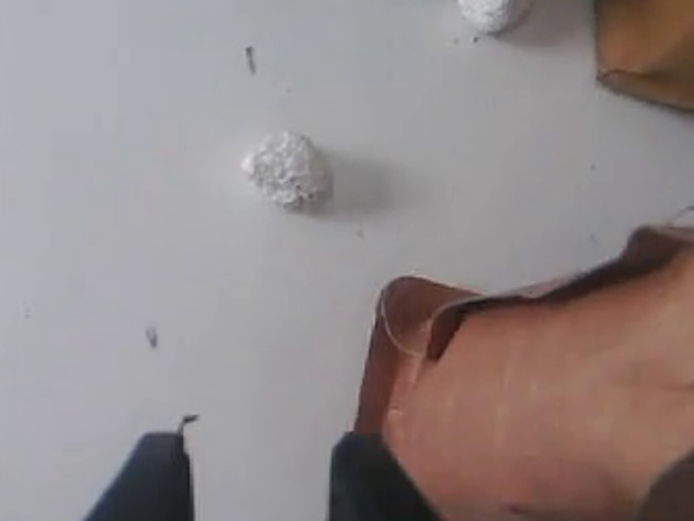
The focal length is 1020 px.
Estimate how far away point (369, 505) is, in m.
0.101
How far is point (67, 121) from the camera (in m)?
0.242
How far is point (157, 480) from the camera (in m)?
0.106
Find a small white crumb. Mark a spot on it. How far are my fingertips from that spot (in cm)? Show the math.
Where the fingertips would meet: pixel (264, 509), depth ≈ 12.0 cm
Small white crumb: pixel (286, 167), depth ≈ 24.1 cm
Forward = object depth - fingertip depth = 24.1 - 12.0 = 12.1 cm
Right of the fingertips ≈ 0.7 cm
Down from the fingertips ≈ -4.8 cm
Total distance = sqrt(forward^2 + right^2 + down^2) = sqrt(12.1^2 + 0.7^2 + (-4.8)^2) = 13.0 cm
